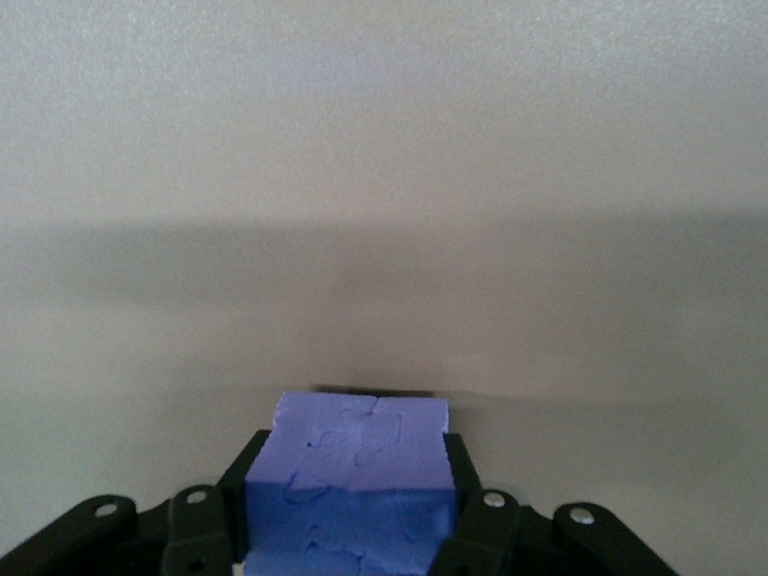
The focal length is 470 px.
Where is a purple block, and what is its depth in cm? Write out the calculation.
Pixel: (351, 492)
Endpoints: (246, 484), (453, 484)
Size in pixels = 453 - 246 = 207 px
Real size ≈ 5.6 cm
Distance from the camera = focal length · real size / size in pixels = 470 · 5.6 / 207 = 12.7 cm
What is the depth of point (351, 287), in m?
0.171
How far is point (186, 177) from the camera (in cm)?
16.2
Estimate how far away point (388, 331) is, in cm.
17.6
